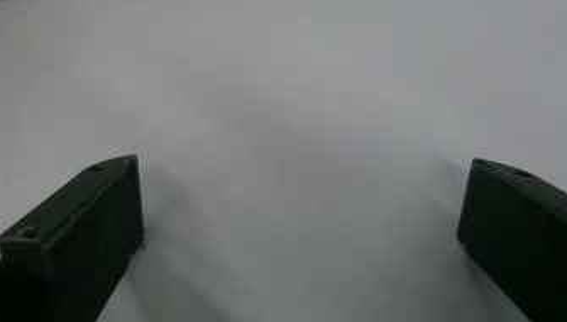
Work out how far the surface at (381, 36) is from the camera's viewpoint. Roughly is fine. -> About 13 cm
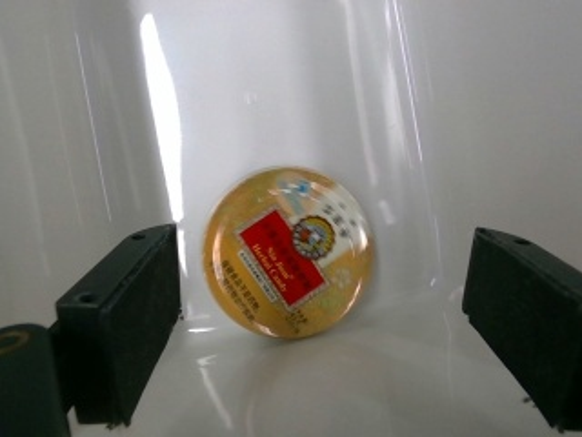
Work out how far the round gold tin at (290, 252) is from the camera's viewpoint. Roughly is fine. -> About 19 cm
